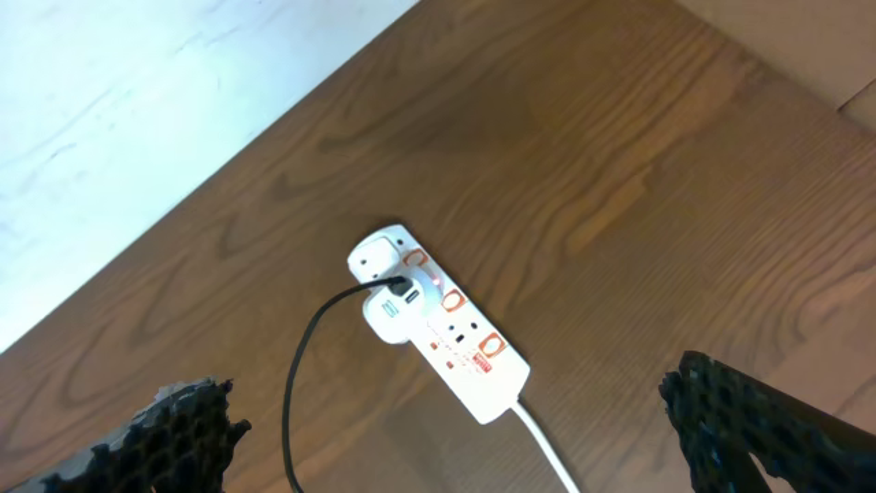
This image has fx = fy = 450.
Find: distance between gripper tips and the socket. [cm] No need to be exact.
Around 32 cm

